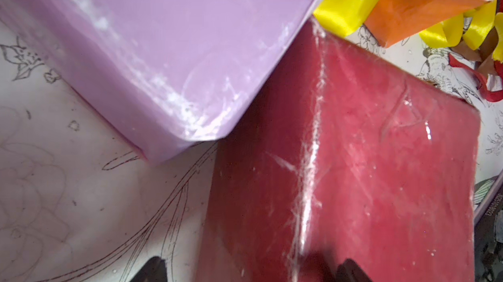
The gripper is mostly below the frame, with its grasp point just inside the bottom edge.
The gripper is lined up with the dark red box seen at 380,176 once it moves 2.0 inches right and 0.8 inches up.
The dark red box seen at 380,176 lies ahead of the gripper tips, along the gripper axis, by 0.9 inches.
